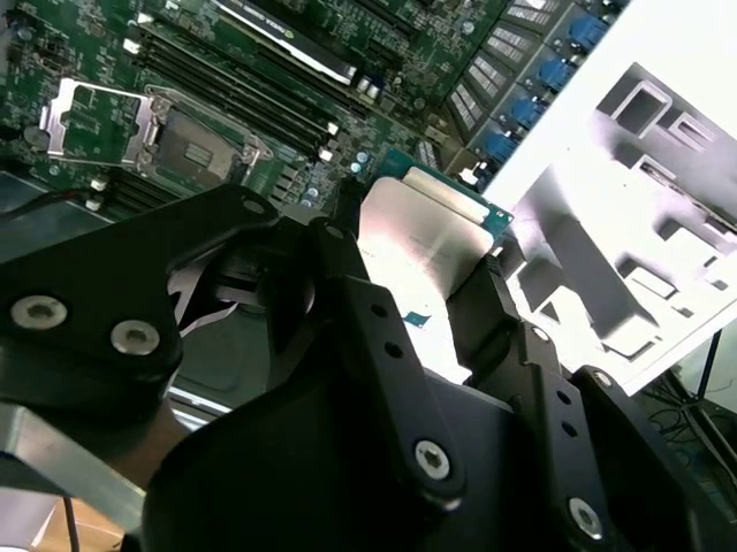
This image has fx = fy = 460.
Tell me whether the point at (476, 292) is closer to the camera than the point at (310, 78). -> Yes.
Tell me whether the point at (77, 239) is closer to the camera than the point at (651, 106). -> Yes.
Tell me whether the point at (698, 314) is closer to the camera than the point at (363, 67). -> No.
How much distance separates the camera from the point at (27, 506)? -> 0.392m.
